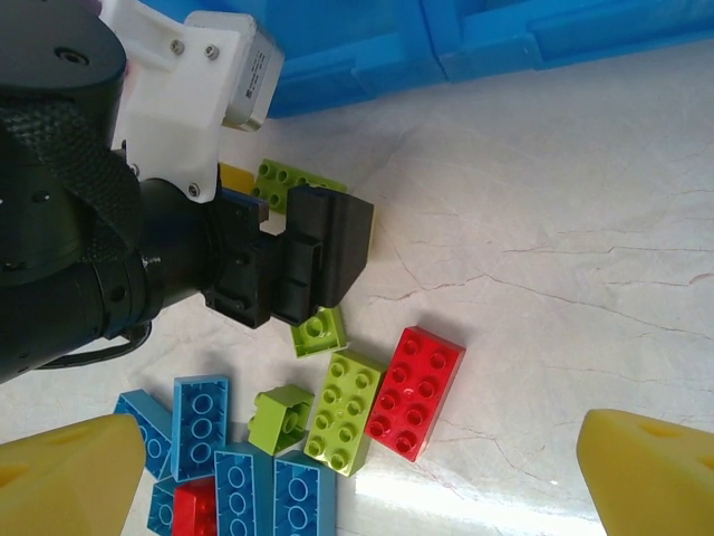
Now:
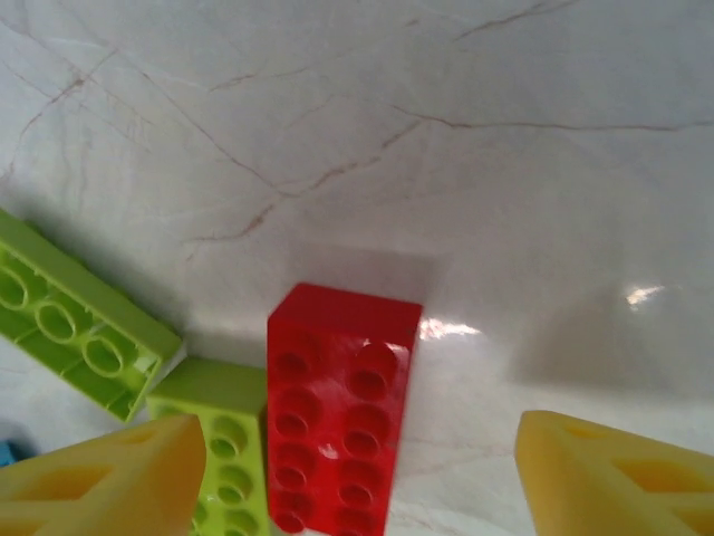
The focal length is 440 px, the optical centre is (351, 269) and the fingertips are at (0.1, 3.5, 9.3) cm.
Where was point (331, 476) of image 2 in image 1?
[405, 408]
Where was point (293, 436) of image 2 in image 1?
[395, 383]
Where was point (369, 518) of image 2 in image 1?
[416, 436]
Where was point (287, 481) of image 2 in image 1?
[384, 406]
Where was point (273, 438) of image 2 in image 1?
[386, 383]
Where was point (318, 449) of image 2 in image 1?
[404, 392]
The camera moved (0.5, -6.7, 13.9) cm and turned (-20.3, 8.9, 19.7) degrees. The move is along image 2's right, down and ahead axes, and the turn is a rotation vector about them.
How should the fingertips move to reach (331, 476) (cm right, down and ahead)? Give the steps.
In image 1: (405, 408)
Lens distortion: small
Corrected for the turn = (405, 408) rotated by (20.3, -8.9, -19.7) degrees = (352, 236)
Disparity in y = 236 - 476 = -240 px
Pixels from centre = 236 - 269 = -33 px
Depth = (focal length * move down - pixels from centre * move ahead) / disparity = (440 * (-6.7) - (-33) * 13.9) / (-240) = (-2948 - (-458.7)) / (-240) = -2489.3 / (-240) = 10.4 cm
Right of the camera = (x - centre x) * depth / focal length = (331 - 351) * 10.4 / 440 = -0.5 cm
Down from the camera = (y - centre y) * depth / focal length = (476 - 269) * 10.4 / 440 = 4.9 cm
From the fingertips = (right, down, depth) - fingertips = (-0.5, 4.9, 10.4) - (0.1, 3.5, 9.3) = (-0.6, 1.4, 1.1) cm
Would closing now pinch that exact spot? maybe
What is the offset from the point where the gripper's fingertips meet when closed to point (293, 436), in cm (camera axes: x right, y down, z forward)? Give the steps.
In image 1: (395, 383)
Lens distortion: small
Corrected for the turn = (395, 383) rotated by (20.3, -8.9, -19.7) degrees = (335, 218)
Disparity in y = 218 - 436 = -218 px
Pixels from centre = 218 - 269 = -51 px
Depth = (focal length * move down - pixels from centre * move ahead) / disparity = (440 * (-6.7) - (-51) * 13.9) / (-218) = (-2948 - (-708.9)) / (-218) = -2239.1 / (-218) = 10.3 cm
Right of the camera = (x - centre x) * depth / focal length = (293 - 351) * 10.3 / 440 = -1.4 cm
Down from the camera = (y - centre y) * depth / focal length = (436 - 269) * 10.3 / 440 = 3.9 cm
From the fingertips = (right, down, depth) - fingertips = (-1.4, 3.9, 10.3) - (0.1, 3.5, 9.3) = (-1.5, 0.4, 1.0) cm
Would closing now pinch that exact spot? maybe
